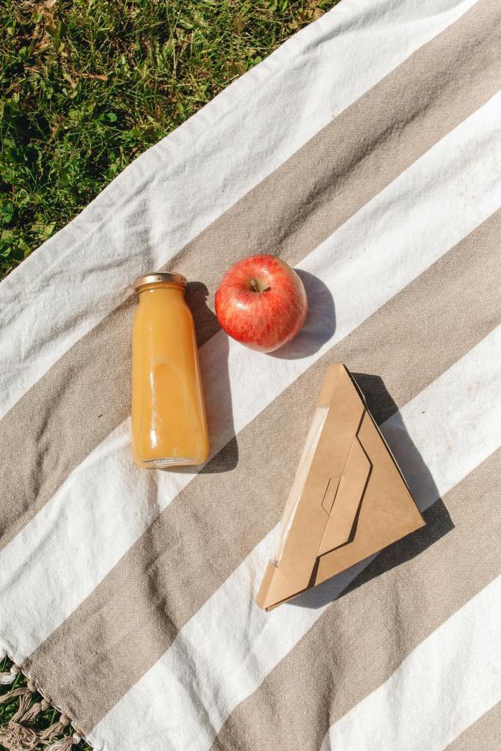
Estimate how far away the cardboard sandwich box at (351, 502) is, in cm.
64.9
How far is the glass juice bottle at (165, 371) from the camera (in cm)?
65.2
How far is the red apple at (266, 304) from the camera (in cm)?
64.7
